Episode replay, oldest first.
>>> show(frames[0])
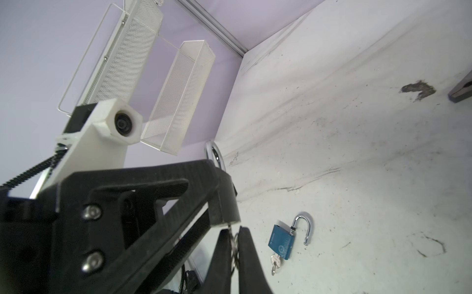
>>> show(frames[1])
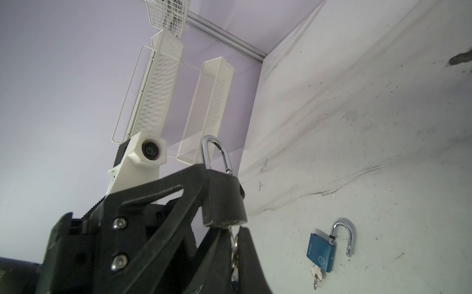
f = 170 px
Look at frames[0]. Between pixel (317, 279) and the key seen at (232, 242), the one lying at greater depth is pixel (317, 279).
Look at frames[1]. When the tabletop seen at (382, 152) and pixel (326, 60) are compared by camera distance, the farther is pixel (326, 60).
